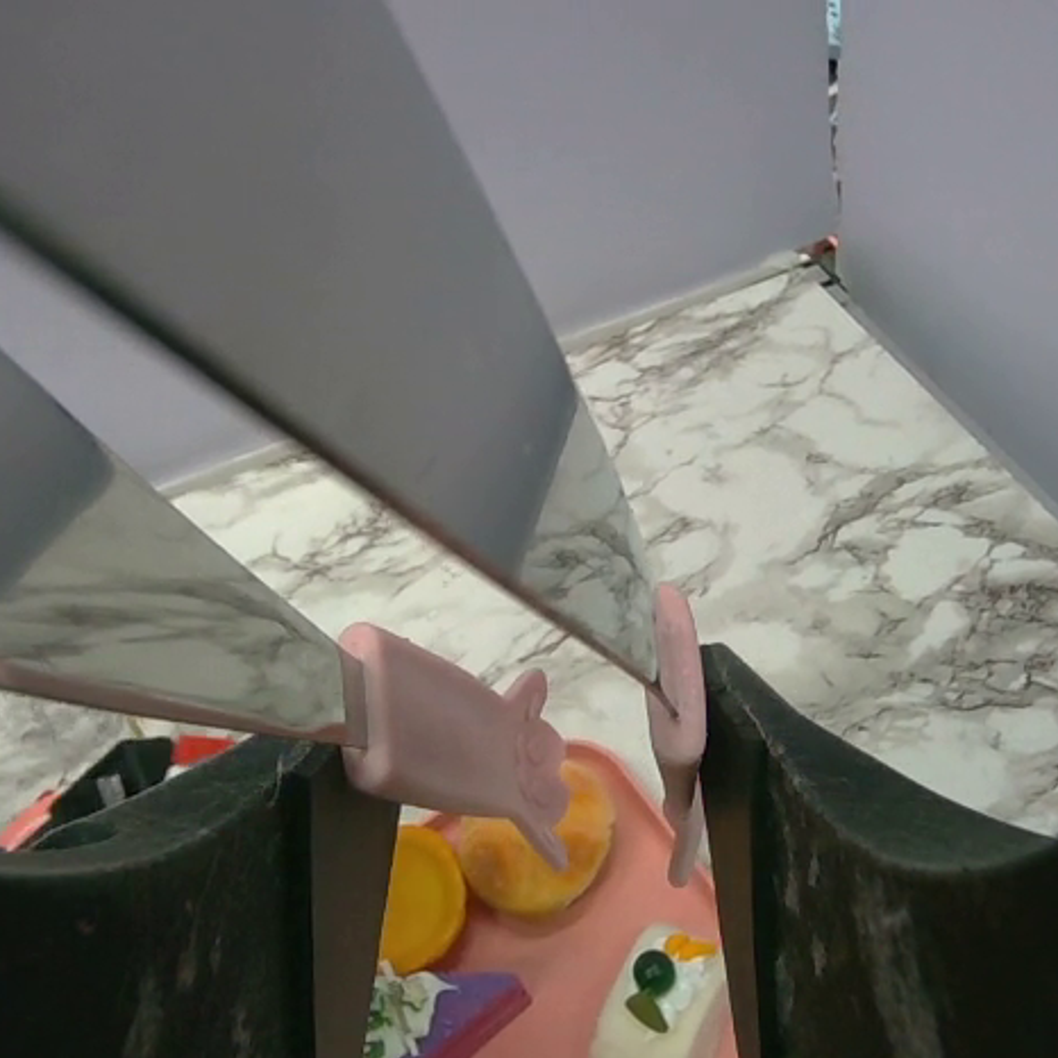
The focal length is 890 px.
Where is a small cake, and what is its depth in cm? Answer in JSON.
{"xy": [661, 1022], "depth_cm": 29.6}
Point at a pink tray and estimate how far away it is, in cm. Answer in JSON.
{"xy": [566, 959], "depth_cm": 36.2}
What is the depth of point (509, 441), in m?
0.09
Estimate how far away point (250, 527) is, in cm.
56.9
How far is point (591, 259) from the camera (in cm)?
62.4
